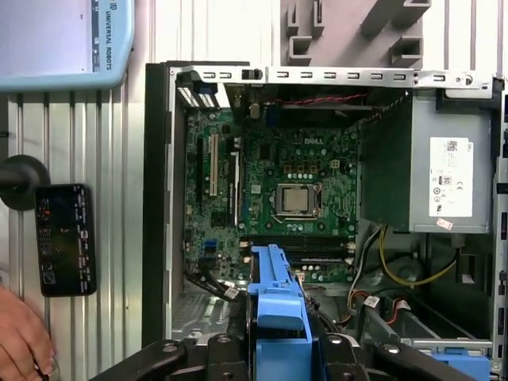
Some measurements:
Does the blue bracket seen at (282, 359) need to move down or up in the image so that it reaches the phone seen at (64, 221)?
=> Up
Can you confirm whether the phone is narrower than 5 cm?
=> No
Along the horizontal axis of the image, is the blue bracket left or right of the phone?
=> Right
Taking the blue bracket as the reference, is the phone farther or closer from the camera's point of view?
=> Farther
